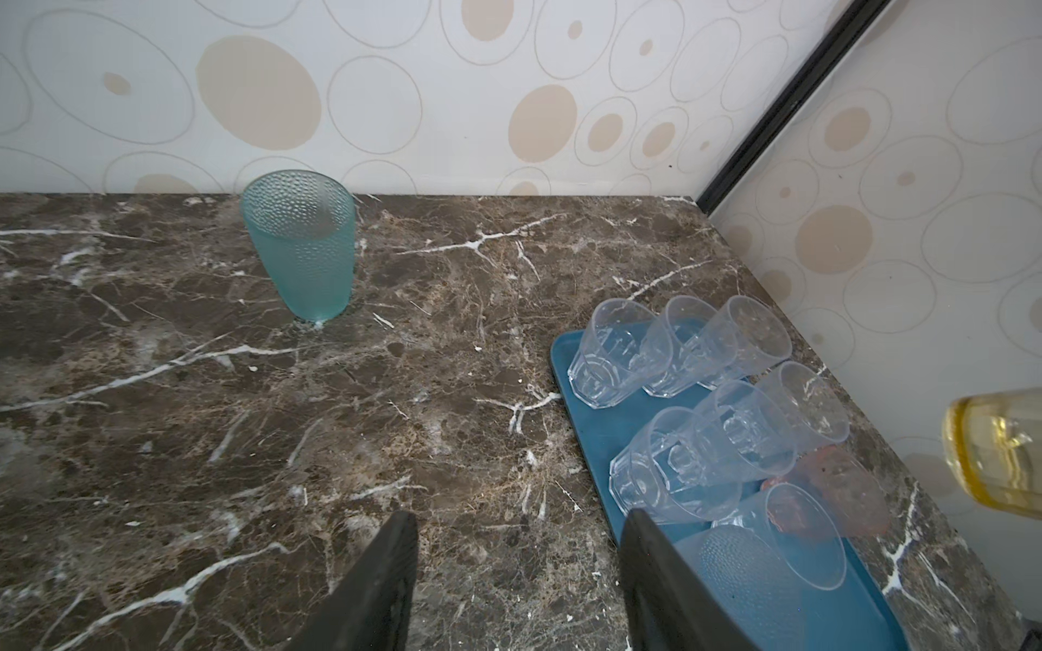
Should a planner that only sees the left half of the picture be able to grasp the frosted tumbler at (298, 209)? yes
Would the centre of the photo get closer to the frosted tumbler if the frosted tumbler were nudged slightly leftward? no
